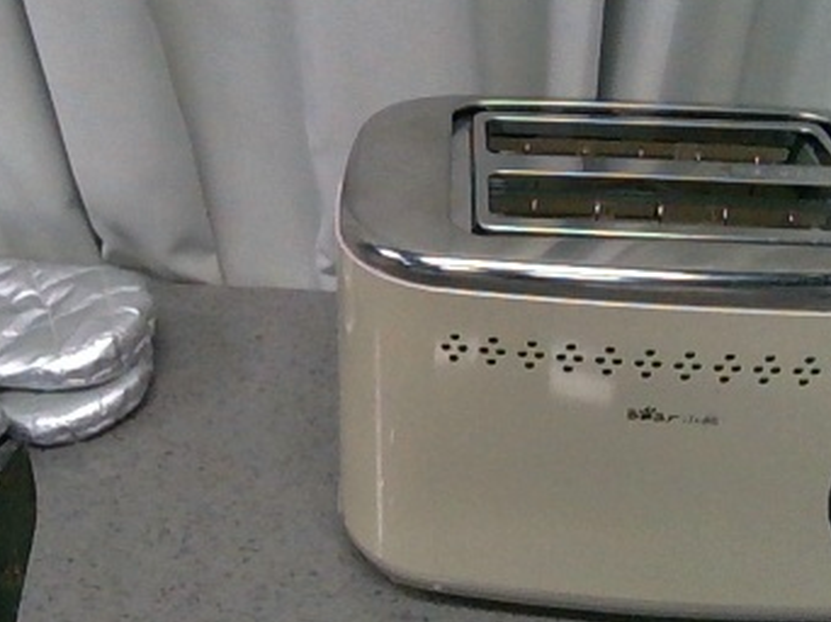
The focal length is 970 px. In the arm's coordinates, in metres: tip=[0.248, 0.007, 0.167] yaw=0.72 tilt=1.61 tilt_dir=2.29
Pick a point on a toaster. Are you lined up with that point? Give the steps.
Toaster: pixel (676, 358)
Where the gripper would land, going straight down: below the picture
Offset right in the picture ≈ 0.103 m
Offset up in the picture ≈ 0.195 m
Picture right, in the arm's axes = (cos(yaw), sin(yaw)) = (cos(0.72), sin(0.72)) = (0.752, 0.659)
Picture up, in the arm's axes = (-sin(yaw), cos(yaw)) = (-0.659, 0.752)
Move = offset right × picture right + offset up × picture up = 0.103 × (0.752, 0.659) + 0.195 × (-0.659, 0.752) = (-0.051, 0.215) m
New position = tip + move = (0.248, 0.007) + (-0.051, 0.215) = (0.197, 0.222) m
Length of the move = √((-0.051)² + 0.215²) = 0.221 m
Lined up (within 0.02 m)? 0.221 ≥ 0.02, so no
